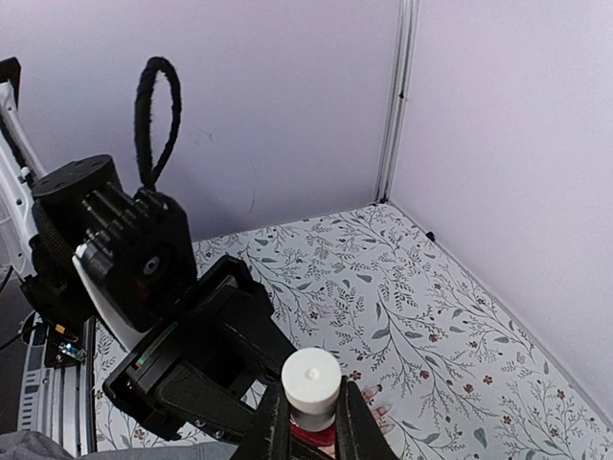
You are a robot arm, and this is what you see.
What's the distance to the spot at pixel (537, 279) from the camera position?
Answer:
approx. 47.8cm
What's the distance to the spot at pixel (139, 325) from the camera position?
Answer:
approx. 10.0cm
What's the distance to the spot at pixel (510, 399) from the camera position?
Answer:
approx. 38.3cm
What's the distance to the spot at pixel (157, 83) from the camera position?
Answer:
approx. 52.2cm
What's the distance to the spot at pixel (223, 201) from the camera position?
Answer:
approx. 71.7cm
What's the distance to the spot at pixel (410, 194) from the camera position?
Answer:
approx. 78.6cm
